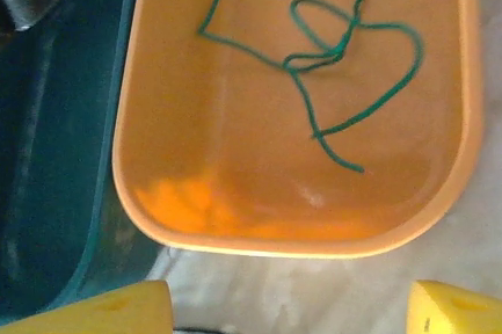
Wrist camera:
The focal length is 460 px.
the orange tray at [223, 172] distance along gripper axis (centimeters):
16
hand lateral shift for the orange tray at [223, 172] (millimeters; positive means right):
-36
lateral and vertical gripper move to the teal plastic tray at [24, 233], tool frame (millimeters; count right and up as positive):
[-184, -131]
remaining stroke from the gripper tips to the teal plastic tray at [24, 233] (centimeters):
19
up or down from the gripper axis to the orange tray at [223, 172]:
down
